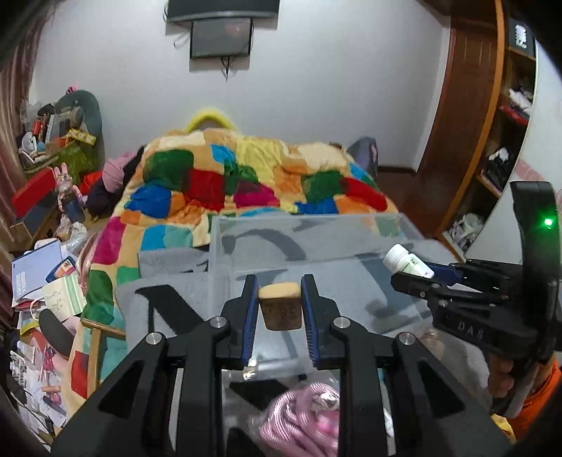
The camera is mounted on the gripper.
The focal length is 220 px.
The surface at 217,180 or the surface at 322,221, farther from camera?
A) the surface at 217,180
B) the surface at 322,221
Answer:
A
Find how much deeper the surface at 261,77 is than the surface at 208,230 in this image.
A) 70.6 centimeters
B) 104.1 centimeters
Answer:
A
How far does the camera sit from the surface at 111,140?
A) 116.2 centimeters
B) 54.6 centimeters
Answer:
A
So how far away from us is the surface at 457,209 in this picture?
A) 641.8 centimeters
B) 111.5 centimeters
C) 199.8 centimeters
D) 358.1 centimeters
Answer:
B
Camera distance of the surface at 176,101?
A) 61.1 centimeters
B) 31.5 centimeters
C) 118.7 centimeters
Answer:
C
Length of the straight line joining the surface at 457,209 and the surface at 217,180?
A) 73.7 centimeters
B) 36.5 centimeters
C) 148.7 centimeters
Answer:
C
